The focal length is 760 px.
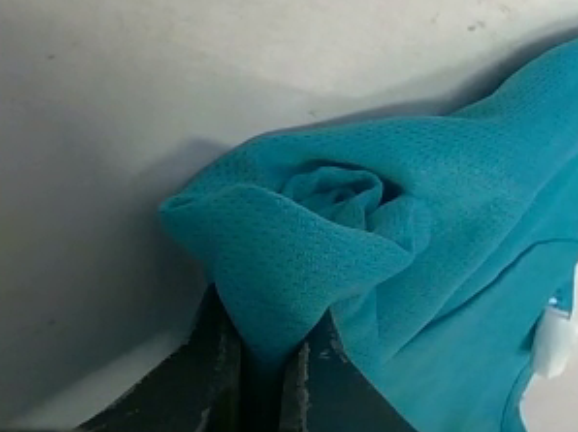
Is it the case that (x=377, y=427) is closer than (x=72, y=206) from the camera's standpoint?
Yes

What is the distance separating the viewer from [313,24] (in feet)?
0.451

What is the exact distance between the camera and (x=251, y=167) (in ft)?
0.462

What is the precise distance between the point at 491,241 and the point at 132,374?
0.096 m

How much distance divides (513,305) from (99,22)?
0.180 metres

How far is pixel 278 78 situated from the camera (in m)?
0.139

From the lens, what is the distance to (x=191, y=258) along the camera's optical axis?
148 mm

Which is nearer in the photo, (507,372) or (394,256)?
(394,256)

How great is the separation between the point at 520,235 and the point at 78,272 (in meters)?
0.139

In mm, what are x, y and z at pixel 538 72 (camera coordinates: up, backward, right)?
(35, -186, 62)

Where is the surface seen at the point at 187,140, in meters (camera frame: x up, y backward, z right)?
(0.013, -0.132, -0.017)

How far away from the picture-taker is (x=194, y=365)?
0.335ft

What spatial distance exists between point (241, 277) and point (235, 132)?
0.028 metres

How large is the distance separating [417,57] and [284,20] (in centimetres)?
4.2

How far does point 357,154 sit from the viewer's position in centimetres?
15.5

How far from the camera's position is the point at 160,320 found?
15.0cm

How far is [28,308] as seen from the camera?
0.127m

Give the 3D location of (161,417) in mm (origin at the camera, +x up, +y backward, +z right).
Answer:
(-22, -85, -14)

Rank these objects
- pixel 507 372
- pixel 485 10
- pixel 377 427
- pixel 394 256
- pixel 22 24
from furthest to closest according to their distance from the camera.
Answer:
1. pixel 507 372
2. pixel 485 10
3. pixel 394 256
4. pixel 22 24
5. pixel 377 427

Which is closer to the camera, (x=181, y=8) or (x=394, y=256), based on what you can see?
(x=181, y=8)

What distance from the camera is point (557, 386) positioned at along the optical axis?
0.369 m

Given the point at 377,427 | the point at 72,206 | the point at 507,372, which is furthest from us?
the point at 507,372
